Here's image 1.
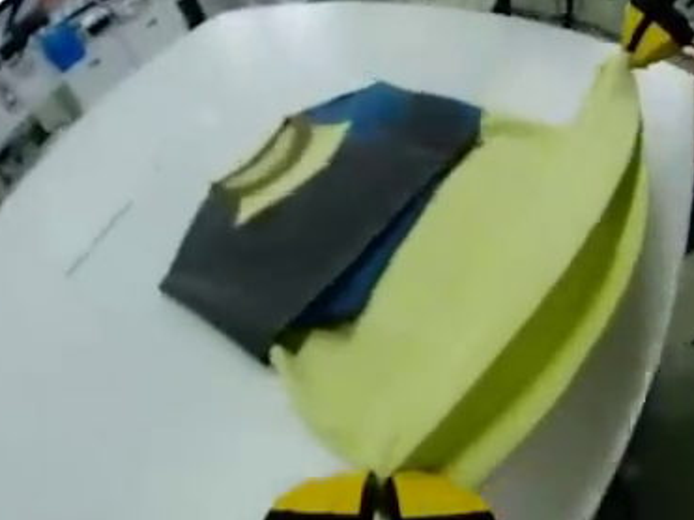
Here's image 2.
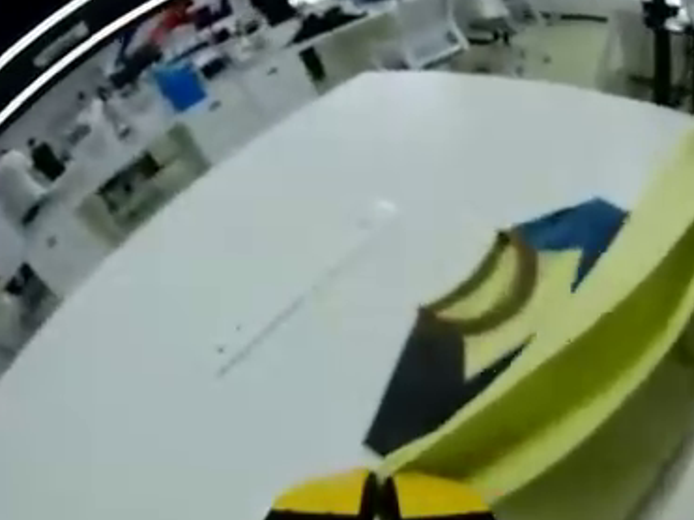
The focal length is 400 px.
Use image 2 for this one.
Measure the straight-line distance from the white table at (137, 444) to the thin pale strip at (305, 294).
263 millimetres
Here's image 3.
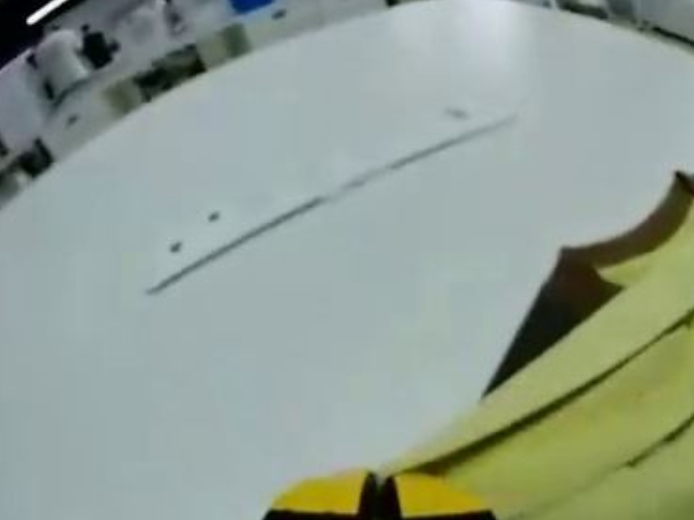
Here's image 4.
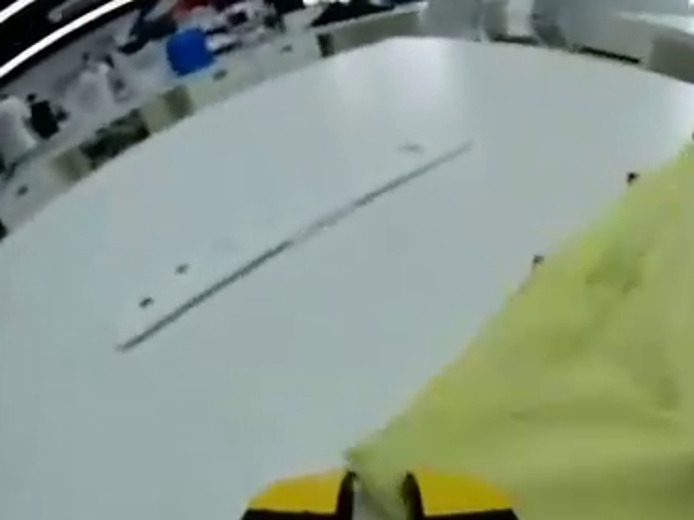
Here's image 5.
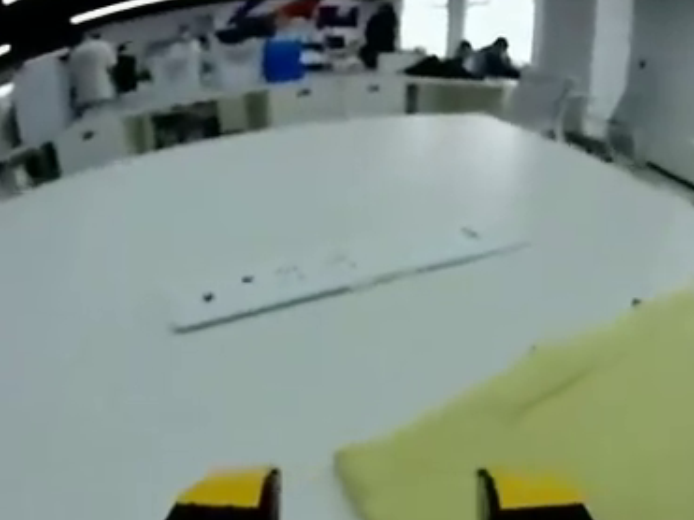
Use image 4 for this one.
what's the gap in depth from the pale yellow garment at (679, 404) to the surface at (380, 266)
106 millimetres
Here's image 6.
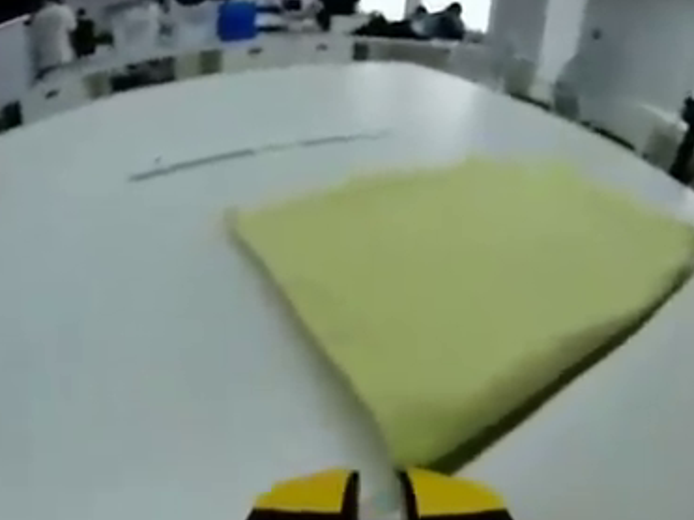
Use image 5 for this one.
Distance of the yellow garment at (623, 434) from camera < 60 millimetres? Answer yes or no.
no
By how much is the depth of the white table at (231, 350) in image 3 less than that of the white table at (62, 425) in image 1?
113 millimetres
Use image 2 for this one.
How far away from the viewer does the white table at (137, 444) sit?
370 millimetres
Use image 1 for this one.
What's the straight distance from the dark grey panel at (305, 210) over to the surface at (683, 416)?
336 millimetres
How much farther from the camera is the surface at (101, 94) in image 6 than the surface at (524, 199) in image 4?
1794 millimetres
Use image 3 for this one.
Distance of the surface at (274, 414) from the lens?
146 millimetres
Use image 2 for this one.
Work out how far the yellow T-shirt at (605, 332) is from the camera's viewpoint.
125 millimetres
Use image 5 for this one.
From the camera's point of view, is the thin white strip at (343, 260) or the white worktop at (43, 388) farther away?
the thin white strip
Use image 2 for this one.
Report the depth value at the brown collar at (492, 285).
341 millimetres
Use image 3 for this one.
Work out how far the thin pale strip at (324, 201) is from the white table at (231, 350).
110 millimetres
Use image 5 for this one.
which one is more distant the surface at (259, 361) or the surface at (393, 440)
the surface at (259, 361)
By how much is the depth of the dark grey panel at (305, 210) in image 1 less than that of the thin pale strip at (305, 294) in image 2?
86 millimetres
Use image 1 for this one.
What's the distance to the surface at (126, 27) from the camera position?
1732 millimetres
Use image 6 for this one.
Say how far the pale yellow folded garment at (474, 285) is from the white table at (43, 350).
235 millimetres
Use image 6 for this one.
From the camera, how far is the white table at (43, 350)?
158 millimetres
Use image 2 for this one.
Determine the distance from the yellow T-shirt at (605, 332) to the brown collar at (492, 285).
220 millimetres
